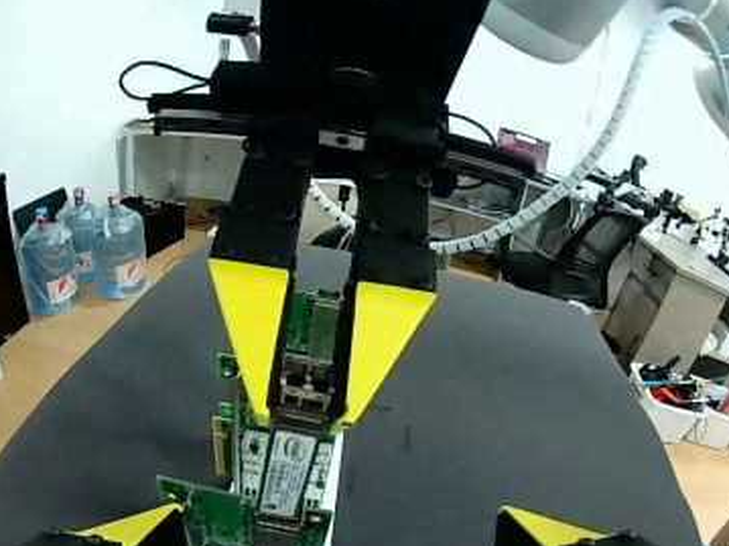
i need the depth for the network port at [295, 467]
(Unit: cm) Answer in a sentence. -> Relative to the camera, the network port at [295, 467] sits at a depth of 11 cm.
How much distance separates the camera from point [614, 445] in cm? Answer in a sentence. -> Point [614, 445] is at a depth of 40 cm.
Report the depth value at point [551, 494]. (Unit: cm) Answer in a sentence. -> From the lens, point [551, 494] is about 33 cm away.
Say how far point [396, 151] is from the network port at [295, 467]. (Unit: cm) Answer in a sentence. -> A straight line from point [396, 151] to the network port at [295, 467] would be 12 cm long.
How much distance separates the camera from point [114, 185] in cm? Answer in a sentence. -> From the viewpoint of this photo, point [114, 185] is 246 cm away.
